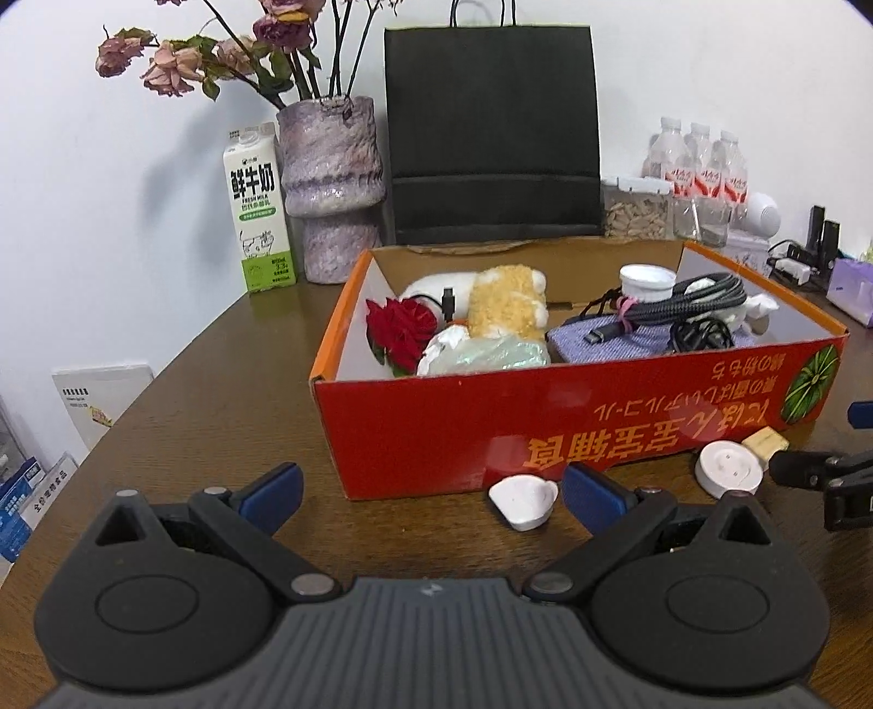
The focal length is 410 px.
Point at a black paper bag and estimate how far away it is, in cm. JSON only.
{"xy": [495, 144], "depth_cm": 43.0}
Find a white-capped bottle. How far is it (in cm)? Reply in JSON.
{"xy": [671, 163], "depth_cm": 46.9}
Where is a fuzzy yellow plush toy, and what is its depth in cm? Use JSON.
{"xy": [507, 296], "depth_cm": 27.6}
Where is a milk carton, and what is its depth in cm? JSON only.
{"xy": [250, 156], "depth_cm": 44.6}
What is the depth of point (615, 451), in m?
0.183
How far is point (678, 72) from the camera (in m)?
0.433
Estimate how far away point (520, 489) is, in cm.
17.8
